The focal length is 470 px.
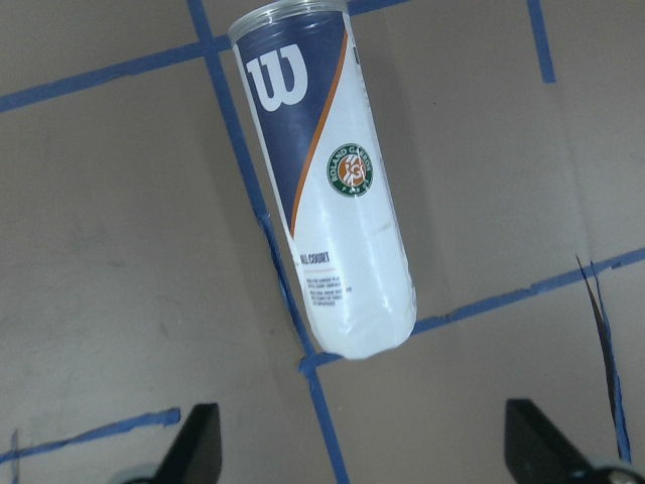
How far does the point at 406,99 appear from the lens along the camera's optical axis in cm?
34.3

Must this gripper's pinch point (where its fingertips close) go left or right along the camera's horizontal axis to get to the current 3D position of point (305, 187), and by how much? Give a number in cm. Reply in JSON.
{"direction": "left", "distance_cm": 2.3}

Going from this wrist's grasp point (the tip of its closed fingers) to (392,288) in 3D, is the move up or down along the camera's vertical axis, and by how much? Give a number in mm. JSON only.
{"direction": "up", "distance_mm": 30}

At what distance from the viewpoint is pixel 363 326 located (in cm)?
29.2

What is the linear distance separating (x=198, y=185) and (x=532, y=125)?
0.833ft

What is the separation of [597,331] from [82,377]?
0.405 meters

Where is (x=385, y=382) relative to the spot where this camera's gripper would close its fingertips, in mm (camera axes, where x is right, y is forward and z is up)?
(36, 209, -52)

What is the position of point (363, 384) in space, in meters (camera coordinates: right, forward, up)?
(0.031, 0.368, -0.111)

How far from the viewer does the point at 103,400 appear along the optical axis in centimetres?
34.7

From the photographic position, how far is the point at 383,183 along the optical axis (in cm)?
29.1

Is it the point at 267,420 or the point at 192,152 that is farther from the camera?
the point at 267,420

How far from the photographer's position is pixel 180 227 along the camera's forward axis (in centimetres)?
33.7

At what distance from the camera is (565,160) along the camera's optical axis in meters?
0.362

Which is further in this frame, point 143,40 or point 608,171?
point 608,171

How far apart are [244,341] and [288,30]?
217mm

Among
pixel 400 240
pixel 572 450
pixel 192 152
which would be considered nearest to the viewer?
pixel 572 450

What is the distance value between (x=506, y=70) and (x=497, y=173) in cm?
7.7

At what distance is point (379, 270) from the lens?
0.285m

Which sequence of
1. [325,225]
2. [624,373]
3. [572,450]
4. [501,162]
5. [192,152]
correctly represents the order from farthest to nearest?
[624,373], [501,162], [192,152], [325,225], [572,450]

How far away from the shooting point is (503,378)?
1.248 feet

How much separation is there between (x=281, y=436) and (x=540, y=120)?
0.315 metres

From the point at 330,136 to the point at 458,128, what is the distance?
12.8 centimetres

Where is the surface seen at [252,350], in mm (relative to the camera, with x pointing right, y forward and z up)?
(-54, 355, -81)

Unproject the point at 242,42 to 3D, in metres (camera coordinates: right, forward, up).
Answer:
(-0.047, 0.270, 0.116)

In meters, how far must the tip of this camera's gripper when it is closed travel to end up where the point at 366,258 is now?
0.132

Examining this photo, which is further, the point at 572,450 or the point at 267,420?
the point at 267,420

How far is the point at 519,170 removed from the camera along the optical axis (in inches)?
14.14
